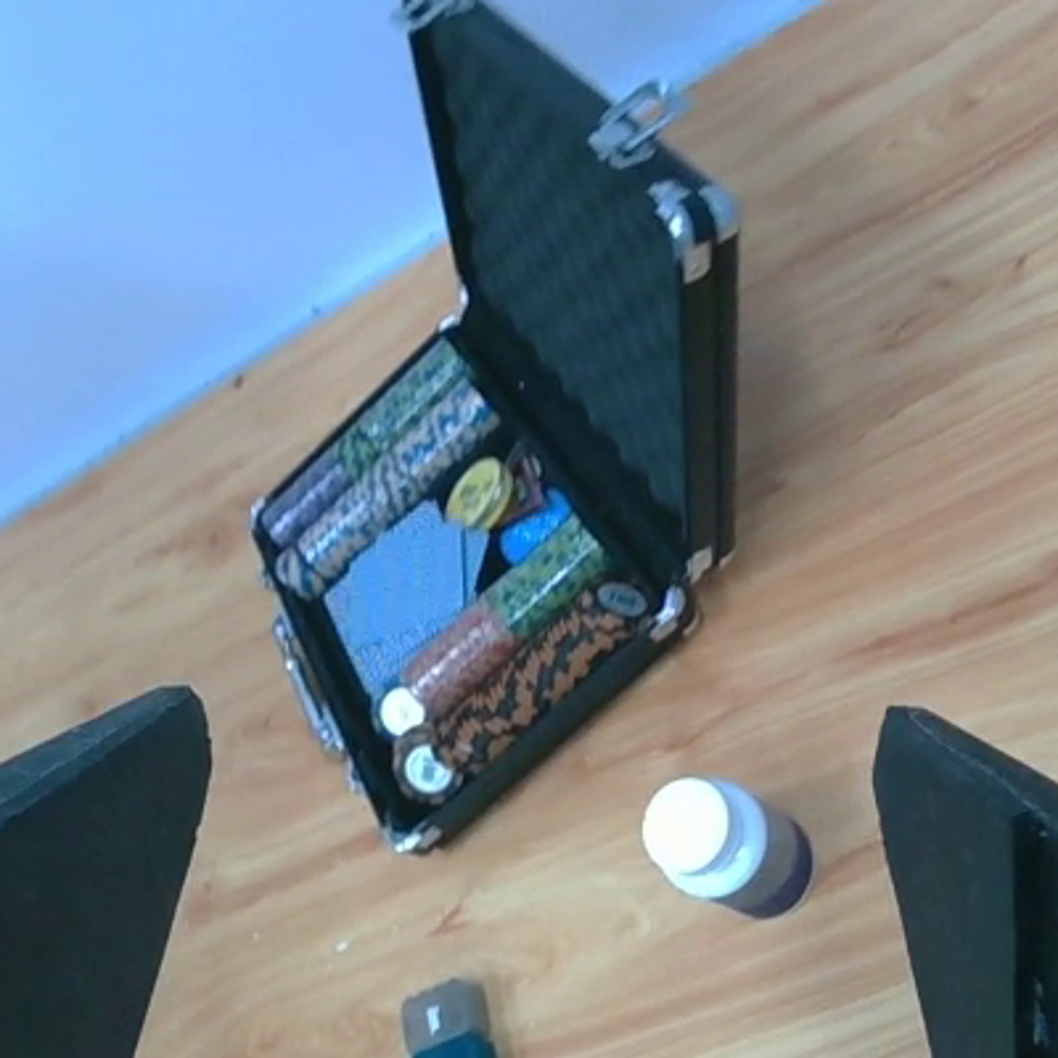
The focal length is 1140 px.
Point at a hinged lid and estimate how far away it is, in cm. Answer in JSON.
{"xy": [585, 210], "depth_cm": 53.2}
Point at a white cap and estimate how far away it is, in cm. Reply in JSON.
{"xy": [686, 815], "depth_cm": 46.5}
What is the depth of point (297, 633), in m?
0.709
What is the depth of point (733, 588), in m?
0.602
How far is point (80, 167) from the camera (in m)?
0.785
